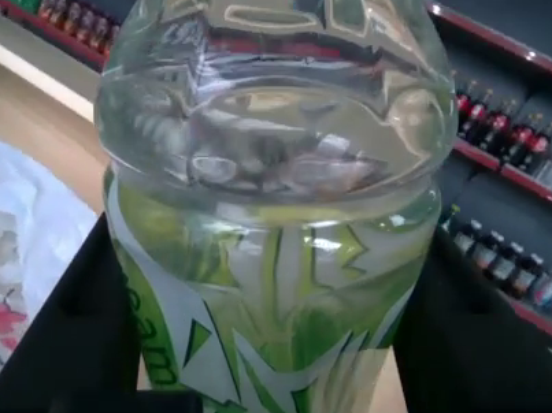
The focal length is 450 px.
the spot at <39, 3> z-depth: 1.86m
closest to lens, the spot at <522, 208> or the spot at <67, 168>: the spot at <67, 168>
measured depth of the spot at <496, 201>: 1.92m
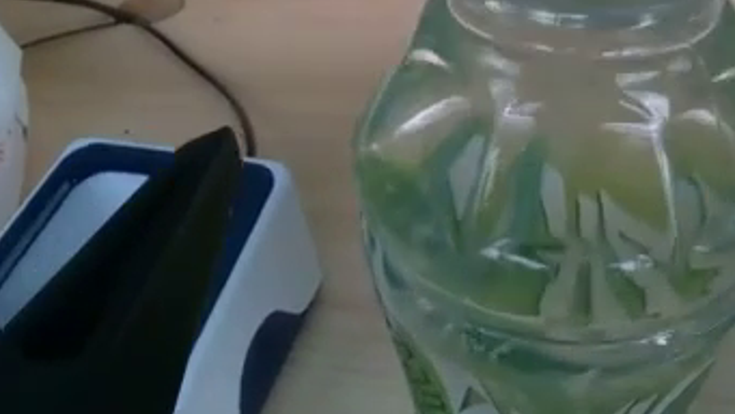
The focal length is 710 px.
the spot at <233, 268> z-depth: 0.23m
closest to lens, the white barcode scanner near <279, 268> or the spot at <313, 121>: the white barcode scanner near <279, 268>
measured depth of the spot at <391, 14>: 0.47m
